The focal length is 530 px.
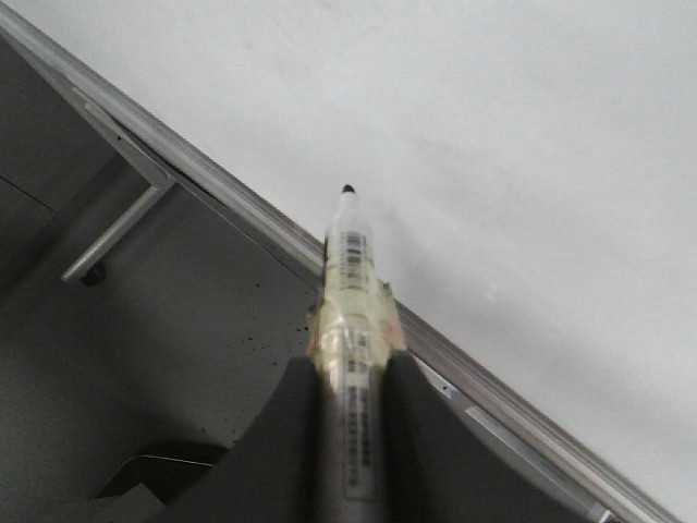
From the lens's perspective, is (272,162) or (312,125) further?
(272,162)

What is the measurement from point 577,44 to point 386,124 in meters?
0.078

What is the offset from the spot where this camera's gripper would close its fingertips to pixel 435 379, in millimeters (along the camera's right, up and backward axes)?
(40, -32, -145)

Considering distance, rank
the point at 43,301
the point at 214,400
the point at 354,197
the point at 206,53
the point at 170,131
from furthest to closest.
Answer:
the point at 43,301 > the point at 214,400 > the point at 170,131 > the point at 206,53 > the point at 354,197

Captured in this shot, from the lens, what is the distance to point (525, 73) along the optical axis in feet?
0.571

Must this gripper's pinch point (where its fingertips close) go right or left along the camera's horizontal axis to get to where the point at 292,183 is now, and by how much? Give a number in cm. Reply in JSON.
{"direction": "left", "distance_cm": 3.1}

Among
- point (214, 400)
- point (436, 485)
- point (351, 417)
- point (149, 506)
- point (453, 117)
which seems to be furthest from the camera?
point (214, 400)

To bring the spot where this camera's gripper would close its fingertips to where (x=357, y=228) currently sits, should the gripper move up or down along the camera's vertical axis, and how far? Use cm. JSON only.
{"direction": "up", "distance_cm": 3.8}

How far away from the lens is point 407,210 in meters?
0.231

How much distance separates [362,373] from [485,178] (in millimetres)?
114

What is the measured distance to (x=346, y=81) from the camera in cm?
21.8

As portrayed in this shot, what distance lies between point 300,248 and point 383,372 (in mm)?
175

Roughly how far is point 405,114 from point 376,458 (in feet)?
0.473

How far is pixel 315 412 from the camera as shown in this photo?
0.095 m

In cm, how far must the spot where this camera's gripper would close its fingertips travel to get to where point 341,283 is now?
2.9

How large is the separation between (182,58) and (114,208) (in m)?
1.041

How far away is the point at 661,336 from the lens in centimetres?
18.7

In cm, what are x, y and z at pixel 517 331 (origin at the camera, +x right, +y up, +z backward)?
(6.9, -3.4, -22.6)

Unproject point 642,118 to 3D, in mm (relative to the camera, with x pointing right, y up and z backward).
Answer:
(86, 39, -160)

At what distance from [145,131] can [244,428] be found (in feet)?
2.875

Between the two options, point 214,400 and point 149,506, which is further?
point 214,400

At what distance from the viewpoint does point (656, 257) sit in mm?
176

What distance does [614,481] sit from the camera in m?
0.231

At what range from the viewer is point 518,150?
0.187m

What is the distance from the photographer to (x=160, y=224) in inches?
48.64

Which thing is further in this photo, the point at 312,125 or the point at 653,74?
the point at 312,125

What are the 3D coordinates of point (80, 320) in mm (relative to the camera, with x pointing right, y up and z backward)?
(-600, -155, -1181)
